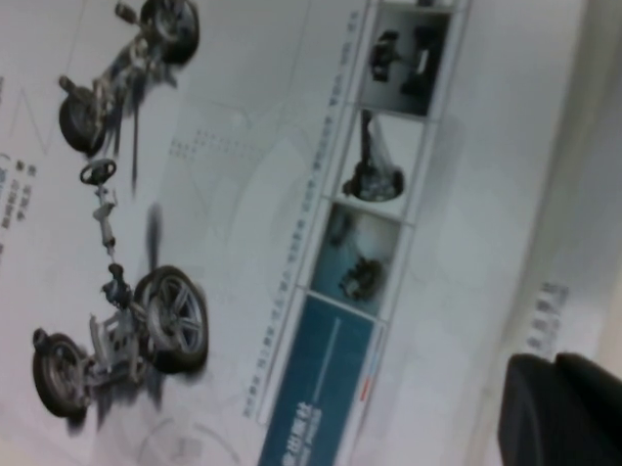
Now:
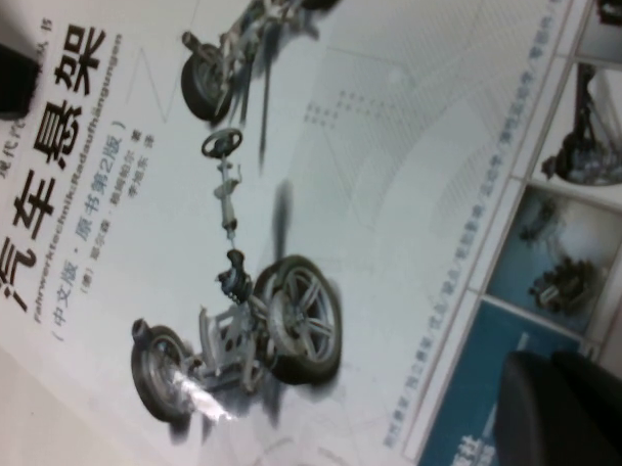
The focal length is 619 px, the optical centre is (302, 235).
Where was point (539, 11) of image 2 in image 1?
[334, 71]
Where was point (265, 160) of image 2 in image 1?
[137, 187]
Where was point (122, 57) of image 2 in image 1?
[4, 97]
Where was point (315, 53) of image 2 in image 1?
[175, 99]
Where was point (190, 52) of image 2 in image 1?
[67, 94]
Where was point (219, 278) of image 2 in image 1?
[103, 289]
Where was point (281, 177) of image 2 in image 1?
[152, 200]
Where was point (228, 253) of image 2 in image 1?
[109, 267]
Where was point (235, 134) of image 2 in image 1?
[110, 164]
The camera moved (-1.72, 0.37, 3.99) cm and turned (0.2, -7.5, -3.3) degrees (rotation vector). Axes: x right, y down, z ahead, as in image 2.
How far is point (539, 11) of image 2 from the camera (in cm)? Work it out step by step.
In image 1: (334, 71)
Lens distortion: small
With the camera's turn undone = (334, 71) rotated by (-0.2, 7.5, 3.3) degrees = (426, 75)
Disparity in x = 426 − 539 = -113 px
Pixels from centre = 426 − 302 = 124 px
Depth = (focal length × move right − pixels from centre × move ahead) / disparity = (619 × (-1.72) − 124 × 3.99) / (-113) = (-1064.68 − 494.76) / (-113) = -1559.44 / (-113) = 13.8 cm
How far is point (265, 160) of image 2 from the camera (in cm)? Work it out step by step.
In image 1: (137, 187)
Lens distortion: small
With the camera's turn undone = (137, 187) rotated by (-0.2, 7.5, 3.3) degrees = (224, 183)
Disparity in x = 224 − 265 = -41 px
Pixels from centre = 224 − 302 = -78 px
Depth = (focal length × move right − pixels from centre × move ahead) / disparity = (619 × (-1.72) − (-78) × 3.99) / (-41) = (-1064.68 − (-311.22)) / (-41) = -753.46 / (-41) = 18.4 cm
